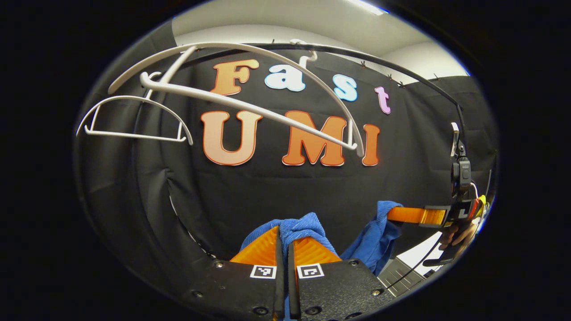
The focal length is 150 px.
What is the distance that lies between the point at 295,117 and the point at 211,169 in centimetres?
54.8

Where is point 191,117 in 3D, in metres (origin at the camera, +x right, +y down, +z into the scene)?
(-0.526, -0.297, 0.638)

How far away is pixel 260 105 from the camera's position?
680mm

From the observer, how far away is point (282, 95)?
2.282ft

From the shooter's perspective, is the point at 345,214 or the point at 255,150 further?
the point at 345,214

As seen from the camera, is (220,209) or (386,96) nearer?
(220,209)

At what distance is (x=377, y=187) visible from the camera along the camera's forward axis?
0.868m

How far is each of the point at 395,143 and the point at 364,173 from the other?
455 millimetres

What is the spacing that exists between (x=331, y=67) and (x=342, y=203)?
3.461 ft

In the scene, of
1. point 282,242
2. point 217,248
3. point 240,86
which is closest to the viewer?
point 282,242

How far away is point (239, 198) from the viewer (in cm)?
73.0

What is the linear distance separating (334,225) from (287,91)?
3.253ft

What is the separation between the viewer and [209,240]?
2.539 feet

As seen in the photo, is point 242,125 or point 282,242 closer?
point 282,242

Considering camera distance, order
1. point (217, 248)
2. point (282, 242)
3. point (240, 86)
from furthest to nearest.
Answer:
point (217, 248)
point (240, 86)
point (282, 242)

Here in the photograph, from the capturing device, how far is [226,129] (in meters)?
0.675

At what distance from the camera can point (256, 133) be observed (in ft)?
2.284

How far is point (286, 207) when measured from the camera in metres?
0.774

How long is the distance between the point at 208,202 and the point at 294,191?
499 mm

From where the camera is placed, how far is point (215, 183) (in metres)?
0.704

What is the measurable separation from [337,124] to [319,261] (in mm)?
828

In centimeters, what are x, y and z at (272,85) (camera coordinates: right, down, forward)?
(-7.1, -48.8, 68.1)

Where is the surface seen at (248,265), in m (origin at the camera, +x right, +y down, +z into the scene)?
(-0.022, 0.070, 0.063)
